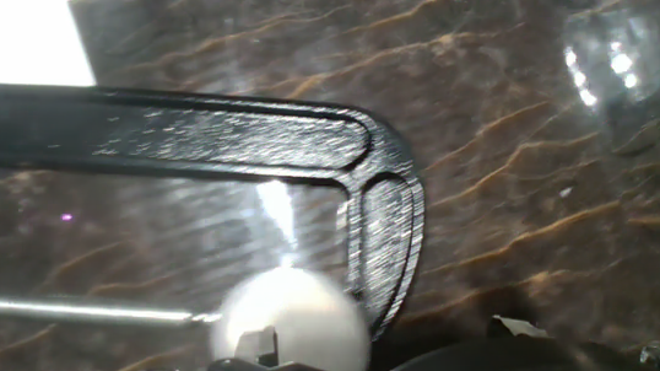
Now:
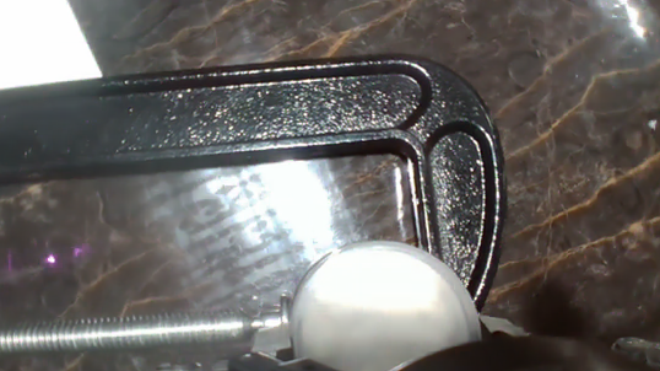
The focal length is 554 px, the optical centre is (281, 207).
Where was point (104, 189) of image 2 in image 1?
[85, 184]
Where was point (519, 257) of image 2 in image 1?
[434, 289]
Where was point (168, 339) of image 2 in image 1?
[127, 321]
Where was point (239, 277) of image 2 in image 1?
[195, 275]
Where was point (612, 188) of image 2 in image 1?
[524, 241]
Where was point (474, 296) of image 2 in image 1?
[385, 318]
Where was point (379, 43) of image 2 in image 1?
[338, 91]
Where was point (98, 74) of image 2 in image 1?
[91, 82]
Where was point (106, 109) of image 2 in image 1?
[94, 116]
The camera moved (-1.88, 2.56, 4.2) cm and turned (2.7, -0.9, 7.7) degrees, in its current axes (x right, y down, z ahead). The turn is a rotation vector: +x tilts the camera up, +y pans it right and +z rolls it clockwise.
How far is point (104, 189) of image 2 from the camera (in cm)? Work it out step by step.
Same point in image 1: (85, 184)
Lens distortion: small
With the camera's turn undone = (85, 184) rotated by (-2.7, 0.9, -7.7) degrees = (95, 236)
Parallax in y = 236 - 189 = 47 px
Pixels from centre = 236 - 207 = 29 px
Depth = (focal length * move down - pixels from centre * move ahead) / parallax = (554 * 2.56 - 29 * 4.2) / 47 = (1418.24 - 121.8) / 47 = 1296.44 / 47 = 27.6 cm
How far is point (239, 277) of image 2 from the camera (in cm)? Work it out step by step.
Same point in image 1: (195, 275)
Lens distortion: small
With the camera's turn undone = (195, 275) rotated by (-2.7, 0.9, -7.7) degrees = (215, 312)
Parallax in y = 312 - 277 = 35 px
Pixels from centre = 312 - 207 = 105 px
Depth = (focal length * move down - pixels from centre * move ahead) / parallax = (554 * 2.56 - 105 * 4.2) / 35 = (1418.24 - 441) / 35 = 977.24 / 35 = 27.9 cm
